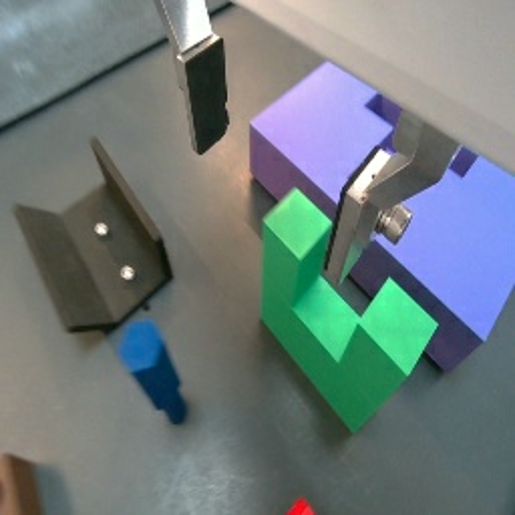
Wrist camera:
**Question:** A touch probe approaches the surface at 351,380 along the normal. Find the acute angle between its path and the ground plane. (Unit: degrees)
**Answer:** 0

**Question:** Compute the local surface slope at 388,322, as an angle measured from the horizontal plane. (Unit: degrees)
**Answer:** 0

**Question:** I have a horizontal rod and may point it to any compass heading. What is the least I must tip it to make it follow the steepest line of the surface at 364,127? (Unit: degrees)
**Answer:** 1

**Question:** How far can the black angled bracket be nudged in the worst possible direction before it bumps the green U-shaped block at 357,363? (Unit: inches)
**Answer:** 3.3

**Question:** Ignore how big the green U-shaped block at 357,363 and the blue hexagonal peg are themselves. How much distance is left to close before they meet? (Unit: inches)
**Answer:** 2.9

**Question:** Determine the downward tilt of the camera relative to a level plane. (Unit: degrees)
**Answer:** 56

